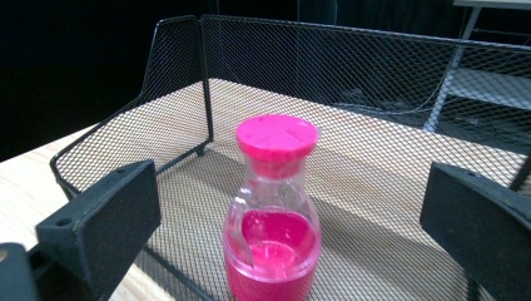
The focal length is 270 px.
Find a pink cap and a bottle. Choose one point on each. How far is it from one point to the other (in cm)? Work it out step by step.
Pink cap: pixel (277, 137), depth ≈ 13.6 cm
Bottle: pixel (272, 228), depth ≈ 14.9 cm
Difference across the image ≈ 4.9 cm
Depth difference = 14.9 − 13.6 = 1.3 cm
Straight-line distance = √(difference across the image² + depth difference²) = √(4.9² + 1.3²) = 5.1 cm
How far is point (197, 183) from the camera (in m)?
0.298
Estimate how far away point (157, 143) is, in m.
0.297
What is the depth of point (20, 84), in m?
0.843
